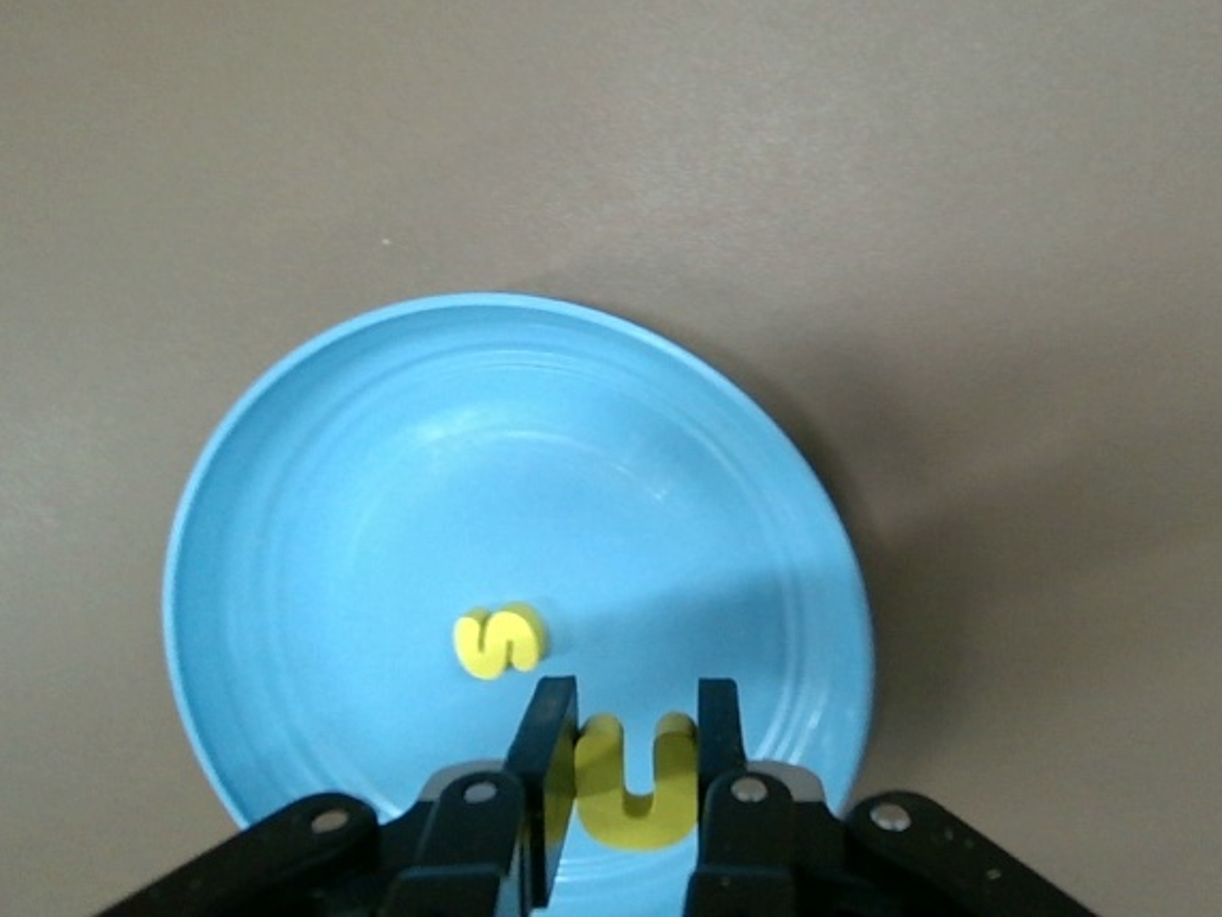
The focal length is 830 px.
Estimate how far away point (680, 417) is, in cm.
22.2
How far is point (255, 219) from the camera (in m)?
0.239
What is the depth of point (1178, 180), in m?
0.208
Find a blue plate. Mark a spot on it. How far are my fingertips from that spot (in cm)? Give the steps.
Where the fingertips would meet: pixel (634, 726), depth ≈ 16.4 cm
Blue plate: pixel (462, 452), depth ≈ 23.7 cm
Forward = object depth - fingertip depth = 23.7 - 16.4 = 7.3 cm
Right of the fingertips ≈ -5.4 cm
Down from the fingertips ≈ -5.1 cm
Total distance = √(forward² + right² + down²) = √(7.3² + (-5.4)² + (-5.1)²) = 10.4 cm
